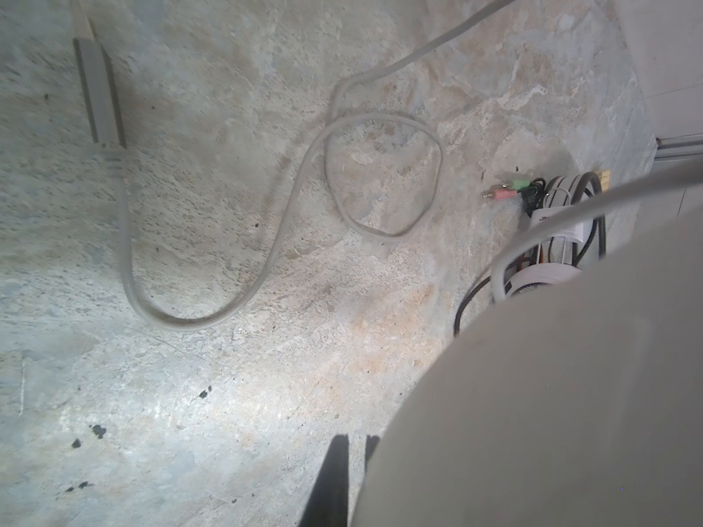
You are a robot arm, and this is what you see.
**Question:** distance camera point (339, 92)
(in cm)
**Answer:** 18.7 cm.

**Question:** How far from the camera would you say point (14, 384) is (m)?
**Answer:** 0.121 m.

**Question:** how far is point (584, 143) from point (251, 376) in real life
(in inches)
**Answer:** 18.8 in.

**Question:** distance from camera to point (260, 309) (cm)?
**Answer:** 17.6 cm.

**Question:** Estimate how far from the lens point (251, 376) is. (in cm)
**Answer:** 17.8 cm.

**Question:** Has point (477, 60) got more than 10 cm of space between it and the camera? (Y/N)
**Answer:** Y.

